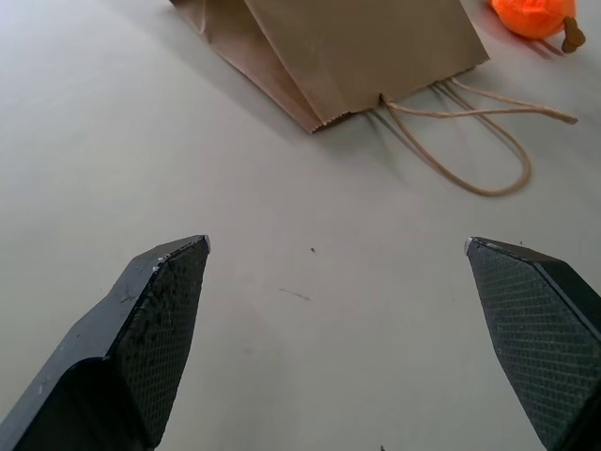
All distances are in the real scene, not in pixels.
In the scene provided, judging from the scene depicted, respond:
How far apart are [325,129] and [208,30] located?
0.094m

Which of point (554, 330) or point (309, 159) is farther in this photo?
point (309, 159)

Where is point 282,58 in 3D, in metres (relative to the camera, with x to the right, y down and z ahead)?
(-0.010, -0.086, 0.189)

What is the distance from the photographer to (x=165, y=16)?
0.777ft

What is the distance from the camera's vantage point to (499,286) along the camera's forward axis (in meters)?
0.086

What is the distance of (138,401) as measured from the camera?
62 millimetres

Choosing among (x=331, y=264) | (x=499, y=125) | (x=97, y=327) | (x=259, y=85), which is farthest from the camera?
(x=499, y=125)

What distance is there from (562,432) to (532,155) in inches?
9.72

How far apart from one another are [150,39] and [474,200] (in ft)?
0.707

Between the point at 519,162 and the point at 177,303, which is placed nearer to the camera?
the point at 177,303

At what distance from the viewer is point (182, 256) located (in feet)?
0.267

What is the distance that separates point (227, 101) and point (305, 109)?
4.5cm

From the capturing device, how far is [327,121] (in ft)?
0.652

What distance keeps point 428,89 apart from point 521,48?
0.178m

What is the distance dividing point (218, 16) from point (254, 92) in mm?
52

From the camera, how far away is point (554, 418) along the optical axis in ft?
0.216

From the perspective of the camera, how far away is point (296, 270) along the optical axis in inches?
6.30

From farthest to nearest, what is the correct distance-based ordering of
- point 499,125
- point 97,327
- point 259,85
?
point 499,125 > point 259,85 > point 97,327

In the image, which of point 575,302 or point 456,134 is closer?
point 575,302

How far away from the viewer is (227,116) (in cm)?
20.1

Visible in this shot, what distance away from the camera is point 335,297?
158 millimetres

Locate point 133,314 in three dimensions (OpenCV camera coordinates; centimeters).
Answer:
(-2.8, 1.5, 6.1)

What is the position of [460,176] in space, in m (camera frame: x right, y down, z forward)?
(0.098, -0.031, 0.227)
